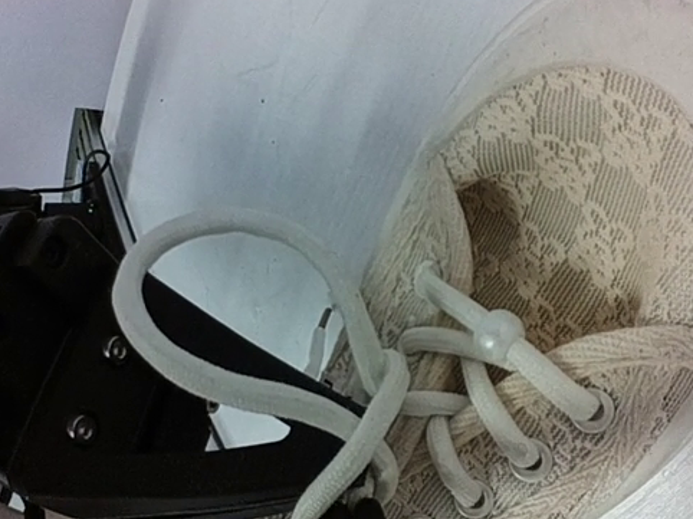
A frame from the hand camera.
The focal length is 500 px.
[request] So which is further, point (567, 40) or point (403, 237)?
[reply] point (403, 237)
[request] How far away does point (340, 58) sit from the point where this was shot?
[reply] 20.6 cm
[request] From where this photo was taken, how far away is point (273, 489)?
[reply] 9.1 cm
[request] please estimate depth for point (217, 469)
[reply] 9.3 cm
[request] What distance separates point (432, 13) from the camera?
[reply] 16.5 cm
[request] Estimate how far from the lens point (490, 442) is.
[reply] 9.0 cm
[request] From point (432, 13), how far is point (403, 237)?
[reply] 10.0 cm
